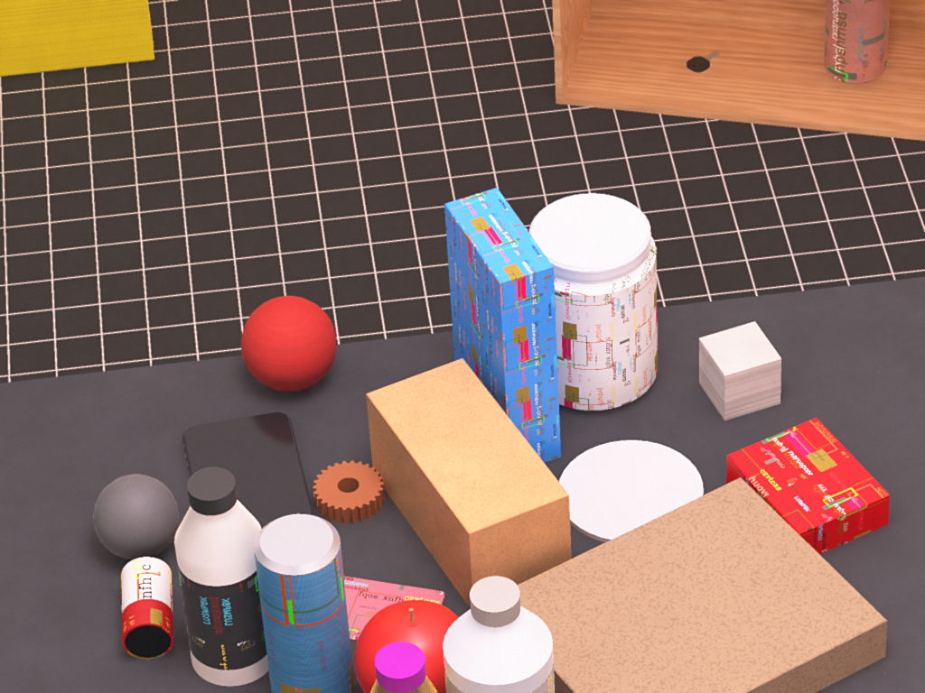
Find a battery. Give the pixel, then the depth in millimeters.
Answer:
[146,608], 2174 millimeters

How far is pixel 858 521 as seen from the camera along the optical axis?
2.227m

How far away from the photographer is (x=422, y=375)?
7.437 ft

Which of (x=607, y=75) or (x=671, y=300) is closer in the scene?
(x=671, y=300)

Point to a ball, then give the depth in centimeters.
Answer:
(288, 344), 232.7 centimeters

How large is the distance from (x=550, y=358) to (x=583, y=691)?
0.254 meters

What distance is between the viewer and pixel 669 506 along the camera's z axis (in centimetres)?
226.3

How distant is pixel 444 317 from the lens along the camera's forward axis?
3639mm

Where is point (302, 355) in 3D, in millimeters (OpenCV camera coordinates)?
(-110, 7, 2330)

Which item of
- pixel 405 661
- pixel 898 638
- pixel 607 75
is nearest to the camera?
pixel 405 661

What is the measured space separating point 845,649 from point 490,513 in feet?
0.792

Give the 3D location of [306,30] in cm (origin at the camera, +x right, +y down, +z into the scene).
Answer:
(-18.6, -37.8, 404.4)

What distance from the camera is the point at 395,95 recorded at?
393.9cm

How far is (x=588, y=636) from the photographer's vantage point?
84.04 inches

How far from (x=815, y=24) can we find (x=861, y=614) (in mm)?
1918

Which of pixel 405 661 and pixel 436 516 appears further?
pixel 436 516

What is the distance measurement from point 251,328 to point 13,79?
1727mm

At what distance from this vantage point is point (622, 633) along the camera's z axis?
2.135m

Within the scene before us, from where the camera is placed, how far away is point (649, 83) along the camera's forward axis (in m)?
3.919
